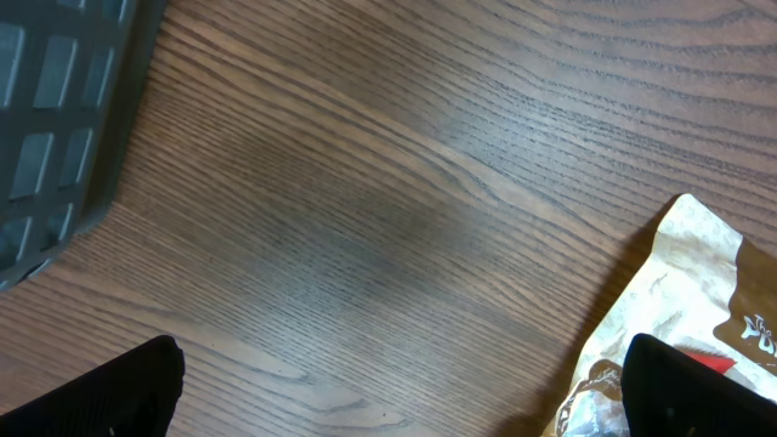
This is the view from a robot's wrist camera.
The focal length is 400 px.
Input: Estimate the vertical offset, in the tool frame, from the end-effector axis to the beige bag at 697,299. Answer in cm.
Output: Down by 4.9 centimeters.
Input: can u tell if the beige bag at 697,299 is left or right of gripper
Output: Right.
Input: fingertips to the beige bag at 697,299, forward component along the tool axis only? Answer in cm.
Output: Roughly 8.7 centimeters.
